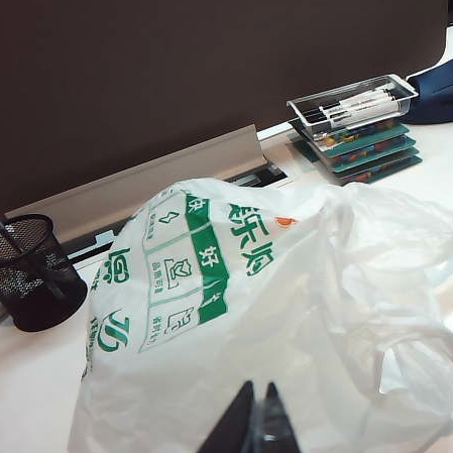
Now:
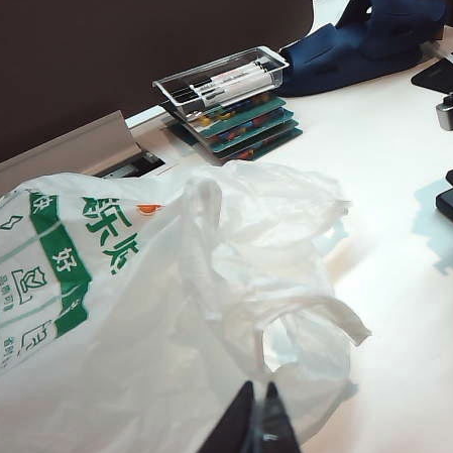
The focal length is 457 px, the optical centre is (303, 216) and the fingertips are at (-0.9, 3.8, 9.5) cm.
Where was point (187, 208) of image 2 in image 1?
[324, 227]
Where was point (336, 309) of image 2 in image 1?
out of view
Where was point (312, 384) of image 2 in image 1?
[416, 414]
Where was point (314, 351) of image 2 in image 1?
[420, 381]
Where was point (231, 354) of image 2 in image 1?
[348, 369]
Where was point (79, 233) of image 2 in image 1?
[224, 235]
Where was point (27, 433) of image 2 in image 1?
[166, 402]
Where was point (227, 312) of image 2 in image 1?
[351, 329]
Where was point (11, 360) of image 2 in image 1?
[159, 336]
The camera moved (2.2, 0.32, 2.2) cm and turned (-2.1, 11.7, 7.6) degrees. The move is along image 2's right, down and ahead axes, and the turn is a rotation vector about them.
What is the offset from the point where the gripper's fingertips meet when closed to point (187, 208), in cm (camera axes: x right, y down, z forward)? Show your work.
Match in image 1: (324, 227)
Lens distortion: small
With the camera's turn undone = (324, 227) rotated by (2.1, -11.7, -7.6) degrees = (230, 214)
Parallax in x = 230 − 187 = 43 px
Pixels from centre = 230 − 303 = -73 px
Depth = (focal length × move right − pixels from centre × move ahead) / parallax = (457 × 2.2 − (-73) × 2.2) / 43 = (1005.4 − (-160.6)) / 43 = 1166 / 43 = 27.1 cm
Right of the camera = (x − centre x) × depth / focal length = (187 − 303) × 27.1 / 457 = -6.9 cm
Down from the camera = (y − centre y) × depth / focal length = (208 − 216) × 27.1 / 457 = -0.5 cm
From the fingertips = (right, down, depth) − fingertips = (-6.9, -0.5, 27.1) − (-0.9, 3.8, 9.5) = (-6.0, -4.3, 17.6) cm
Would closing now pinch that exact spot? no
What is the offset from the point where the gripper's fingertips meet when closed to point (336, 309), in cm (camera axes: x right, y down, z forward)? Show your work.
Match in image 1: out of view, so can't triangulate
Depth ≈ 27.5 cm
Right of the camera = (x − centre x) × depth / focal length = (336 − 303) × 27.5 / 457 = 2.0 cm
Down from the camera = (y − centre y) × depth / focal length = (309 − 216) × 27.5 / 457 = 5.6 cm
From the fingertips = (right, down, depth) − fingertips = (2.0, 5.6, 27.5) − (-0.9, 3.8, 9.5) = (2.9, 1.8, 18.0) cm
Would closing now pinch that exact spot? no
